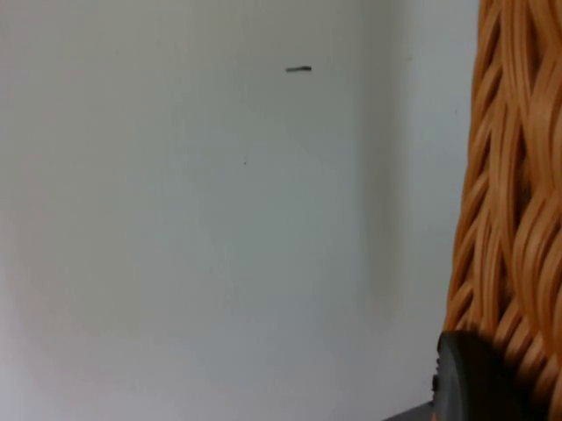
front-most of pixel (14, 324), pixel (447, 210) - pixel (14, 324)
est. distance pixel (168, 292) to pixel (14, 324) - 73 mm
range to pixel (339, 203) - 308 mm
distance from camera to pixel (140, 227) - 269 mm
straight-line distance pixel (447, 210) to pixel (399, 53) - 103 mm
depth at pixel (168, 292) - 283 mm
